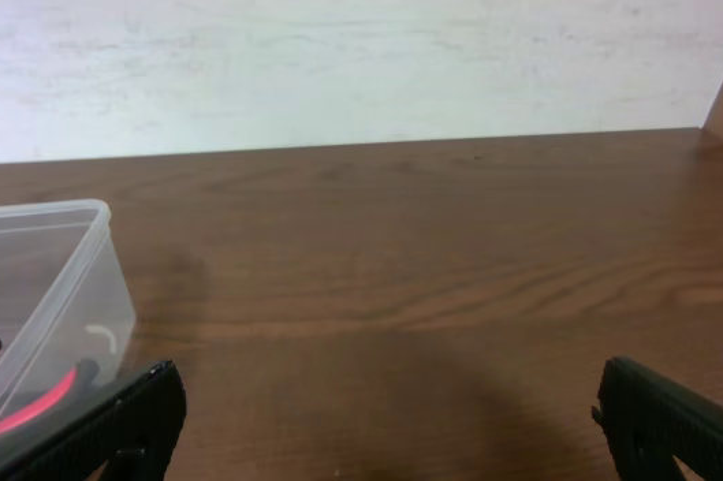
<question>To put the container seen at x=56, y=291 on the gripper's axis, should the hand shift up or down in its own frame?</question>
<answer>down</answer>
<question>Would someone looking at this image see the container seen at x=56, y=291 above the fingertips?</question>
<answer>yes</answer>
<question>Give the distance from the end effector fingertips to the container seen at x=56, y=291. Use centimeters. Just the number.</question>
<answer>20.9</answer>
